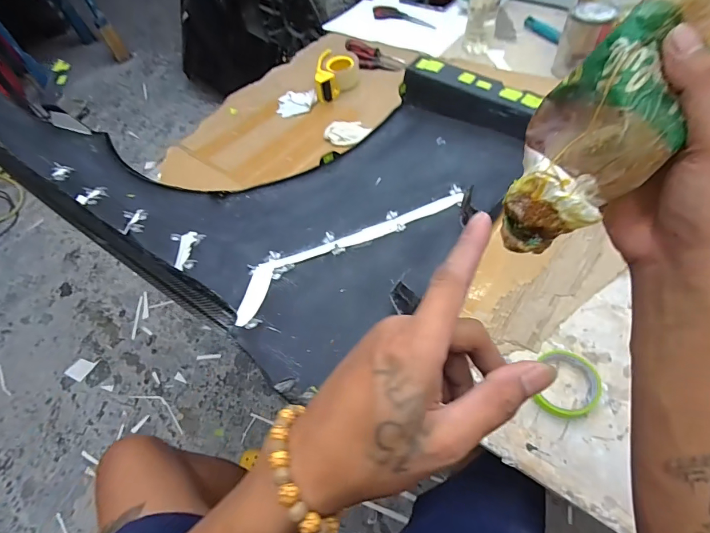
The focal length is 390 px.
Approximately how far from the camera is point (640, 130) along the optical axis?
20.3cm

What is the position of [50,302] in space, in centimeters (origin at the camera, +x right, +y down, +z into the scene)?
(-109.8, 12.9, 139.7)

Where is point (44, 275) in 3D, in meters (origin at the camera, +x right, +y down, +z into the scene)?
(-1.174, 0.033, 1.464)

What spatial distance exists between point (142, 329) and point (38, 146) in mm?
637

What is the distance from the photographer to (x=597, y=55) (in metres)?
0.22

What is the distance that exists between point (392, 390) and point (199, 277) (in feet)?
1.60

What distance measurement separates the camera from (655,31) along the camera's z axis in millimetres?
206

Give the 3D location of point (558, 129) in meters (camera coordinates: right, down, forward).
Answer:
(0.128, -0.086, 0.243)

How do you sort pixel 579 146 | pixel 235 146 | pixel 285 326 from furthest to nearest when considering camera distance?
pixel 235 146, pixel 285 326, pixel 579 146

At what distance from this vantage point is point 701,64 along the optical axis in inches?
7.61

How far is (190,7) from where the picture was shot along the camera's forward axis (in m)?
1.83

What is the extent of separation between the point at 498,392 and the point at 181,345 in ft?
4.08

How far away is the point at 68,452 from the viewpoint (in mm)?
1093

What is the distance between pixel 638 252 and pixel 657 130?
79 millimetres

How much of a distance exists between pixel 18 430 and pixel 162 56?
218.9 centimetres

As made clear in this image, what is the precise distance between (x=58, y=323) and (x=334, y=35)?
51.95 inches

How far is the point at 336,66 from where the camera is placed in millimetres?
976

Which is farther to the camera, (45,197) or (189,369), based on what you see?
(189,369)

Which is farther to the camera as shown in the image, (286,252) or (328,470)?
(286,252)

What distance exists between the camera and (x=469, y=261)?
207 millimetres

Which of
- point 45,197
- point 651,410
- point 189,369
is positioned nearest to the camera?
point 651,410

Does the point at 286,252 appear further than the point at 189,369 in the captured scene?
No

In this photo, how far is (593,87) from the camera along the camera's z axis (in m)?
0.23
